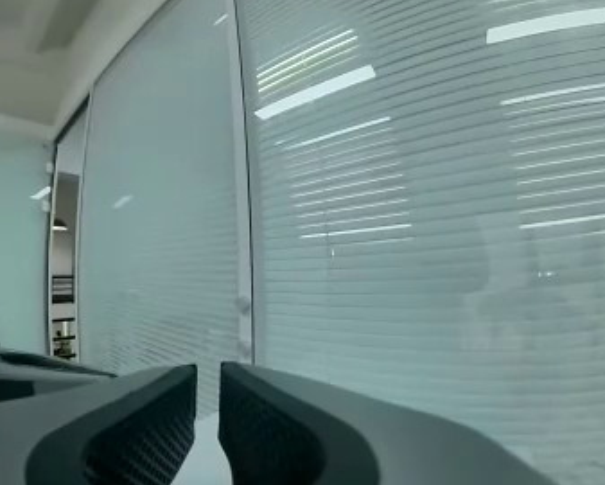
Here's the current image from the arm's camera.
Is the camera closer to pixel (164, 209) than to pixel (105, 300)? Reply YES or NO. YES.
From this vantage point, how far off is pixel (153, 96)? 82.7 cm.
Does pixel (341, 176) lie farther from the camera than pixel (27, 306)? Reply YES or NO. NO.
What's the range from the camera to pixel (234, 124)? 61.1 cm.
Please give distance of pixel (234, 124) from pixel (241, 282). 37.8 cm.
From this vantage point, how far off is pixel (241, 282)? 56.8 cm.
